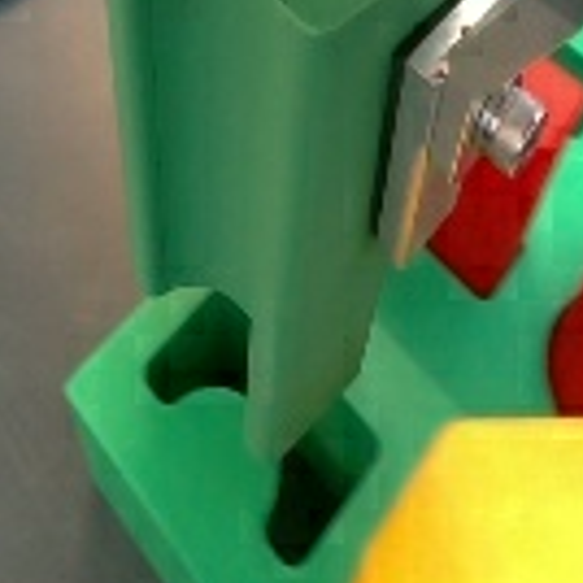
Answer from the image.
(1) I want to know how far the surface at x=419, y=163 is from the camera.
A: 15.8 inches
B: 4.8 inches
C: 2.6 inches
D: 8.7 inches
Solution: B
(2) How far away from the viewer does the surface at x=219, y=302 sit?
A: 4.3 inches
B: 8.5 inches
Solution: B
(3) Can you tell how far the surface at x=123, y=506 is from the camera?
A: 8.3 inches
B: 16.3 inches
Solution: A
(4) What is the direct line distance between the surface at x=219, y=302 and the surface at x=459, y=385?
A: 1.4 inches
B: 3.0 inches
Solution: B
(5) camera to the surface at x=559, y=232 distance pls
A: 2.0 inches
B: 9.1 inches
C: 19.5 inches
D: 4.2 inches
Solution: B
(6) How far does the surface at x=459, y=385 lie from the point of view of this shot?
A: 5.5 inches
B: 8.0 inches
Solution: B
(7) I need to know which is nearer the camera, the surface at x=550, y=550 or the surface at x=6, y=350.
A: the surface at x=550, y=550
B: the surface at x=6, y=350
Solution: A
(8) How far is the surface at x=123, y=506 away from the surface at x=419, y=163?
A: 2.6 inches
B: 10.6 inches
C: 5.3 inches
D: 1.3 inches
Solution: C
